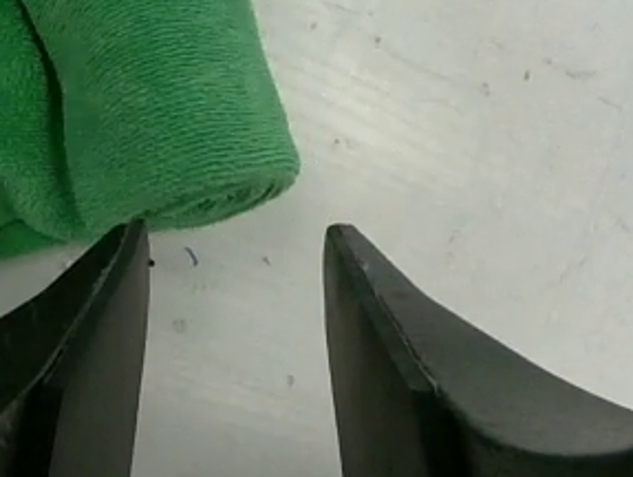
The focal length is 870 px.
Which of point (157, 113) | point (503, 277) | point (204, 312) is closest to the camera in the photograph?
point (157, 113)

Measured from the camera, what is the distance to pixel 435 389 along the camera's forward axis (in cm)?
8.3

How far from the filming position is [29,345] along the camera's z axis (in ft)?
0.302

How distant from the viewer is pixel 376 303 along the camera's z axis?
10.9 cm

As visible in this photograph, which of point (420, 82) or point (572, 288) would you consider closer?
point (420, 82)

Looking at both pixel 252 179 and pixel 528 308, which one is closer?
pixel 252 179

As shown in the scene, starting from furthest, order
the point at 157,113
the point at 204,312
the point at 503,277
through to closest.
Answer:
the point at 503,277, the point at 204,312, the point at 157,113

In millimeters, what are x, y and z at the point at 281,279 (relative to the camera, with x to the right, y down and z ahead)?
(-10, 10, 229)

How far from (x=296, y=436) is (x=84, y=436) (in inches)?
5.76

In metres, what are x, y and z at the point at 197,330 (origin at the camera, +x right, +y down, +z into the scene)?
(-0.030, 0.023, 0.222)

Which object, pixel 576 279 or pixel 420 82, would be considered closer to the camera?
pixel 420 82

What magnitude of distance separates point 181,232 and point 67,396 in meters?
0.138

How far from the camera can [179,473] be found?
8.82 inches

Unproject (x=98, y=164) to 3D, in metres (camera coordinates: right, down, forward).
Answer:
(-0.043, -0.014, 0.166)

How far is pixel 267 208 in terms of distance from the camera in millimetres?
226

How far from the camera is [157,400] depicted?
0.723 ft

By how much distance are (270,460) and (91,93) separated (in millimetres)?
114

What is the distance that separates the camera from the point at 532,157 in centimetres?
25.3

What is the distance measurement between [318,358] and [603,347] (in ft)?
0.292

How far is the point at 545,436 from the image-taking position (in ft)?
0.219

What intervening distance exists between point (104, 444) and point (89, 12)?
9.0cm

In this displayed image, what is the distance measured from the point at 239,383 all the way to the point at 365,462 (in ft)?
0.401

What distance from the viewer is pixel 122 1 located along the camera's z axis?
16.1cm
